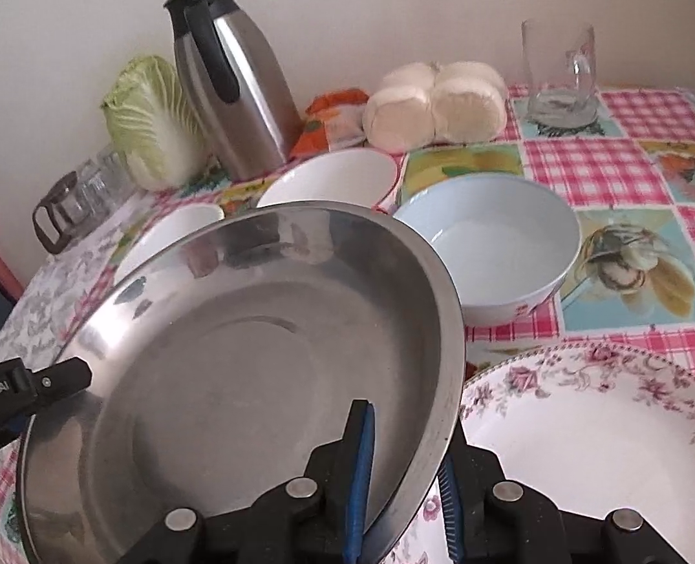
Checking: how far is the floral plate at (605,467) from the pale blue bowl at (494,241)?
about 152 mm
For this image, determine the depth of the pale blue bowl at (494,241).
about 240 mm
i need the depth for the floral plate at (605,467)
about 143 mm
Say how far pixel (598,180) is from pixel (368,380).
about 281 mm
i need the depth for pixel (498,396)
about 178 mm
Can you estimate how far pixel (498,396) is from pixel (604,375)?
about 57 mm
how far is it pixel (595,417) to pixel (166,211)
about 555 mm
